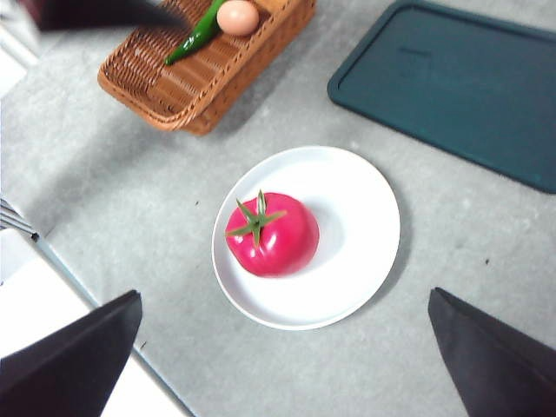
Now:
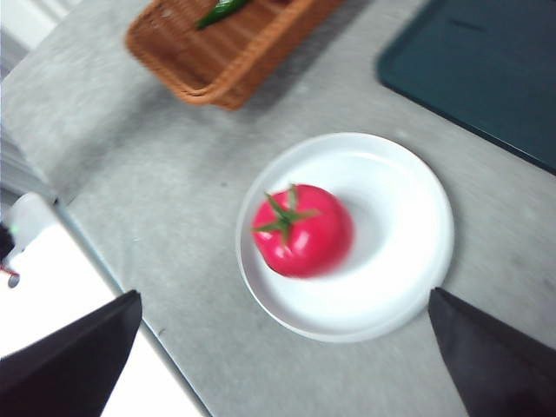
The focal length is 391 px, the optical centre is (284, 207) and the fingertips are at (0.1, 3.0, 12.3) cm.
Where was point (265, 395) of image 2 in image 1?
[246, 391]
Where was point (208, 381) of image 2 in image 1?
[191, 386]
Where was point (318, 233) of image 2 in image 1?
[287, 233]
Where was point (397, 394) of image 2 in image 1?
[365, 373]
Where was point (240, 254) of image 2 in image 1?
[215, 263]
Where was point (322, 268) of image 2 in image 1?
[292, 266]
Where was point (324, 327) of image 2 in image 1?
[296, 319]
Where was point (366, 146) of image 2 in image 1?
[324, 157]
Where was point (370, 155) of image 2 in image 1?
[328, 164]
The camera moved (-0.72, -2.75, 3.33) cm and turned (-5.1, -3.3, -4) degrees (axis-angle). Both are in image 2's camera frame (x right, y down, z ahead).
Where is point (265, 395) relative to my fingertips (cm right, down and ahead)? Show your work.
Same point in image 1: (246, 391)
Lens distortion: small
Without the rotation = (246, 391) rotated by (5.1, 3.3, 4) degrees = (259, 347)
Disparity in y = 347 − 395 = -48 px
Pixels from centre = 347 − 207 = 140 px
Depth = (focal length × move down − pixels from centre × move ahead) / disparity = (391 × (-2.75) − 140 × 3.33) / (-48) = (-1075.25 − 466.2) / (-48) = -1541.45 / (-48) = 32.1 cm
Right of the camera = (x − centre x) × depth / focal length = (265 − 284) × 32.1 / 391 = -1.6 cm
Down from the camera = (y − centre y) × depth / focal length = (395 − 207) × 32.1 / 391 = 15.4 cm
From the fingertips = (right, down, depth) − fingertips = (-1.6, 15.4, 32.1) − (0.1, 3.0, 12.3) = (-1.7, 12.4, 19.8) cm
Between the fingers? no
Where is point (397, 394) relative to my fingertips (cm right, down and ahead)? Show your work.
Same point in image 1: (365, 373)
Lens distortion: small
Without the rotation = (365, 373) rotated by (5.1, 3.3, 4) degrees = (375, 341)
Disparity in y = 341 − 394 = -53 px
Pixels from centre = 341 − 207 = 134 px
Depth = (focal length × move down − pixels from centre × move ahead) / disparity = (391 × (-2.75) − 134 × 3.33) / (-53) = (-1075.25 − 446.22) / (-53) = -1521.47 / (-53) = 28.7 cm
Right of the camera = (x − centre x) × depth / focal length = (397 − 284) × 28.7 / 391 = 8.3 cm
Down from the camera = (y − centre y) × depth / focal length = (394 − 207) × 28.7 / 391 = 13.7 cm
From the fingertips = (right, down, depth) − fingertips = (8.3, 13.7, 28.7) − (0.1, 3.0, 12.3) = (8.2, 10.7, 16.4) cm
Between the fingers? no
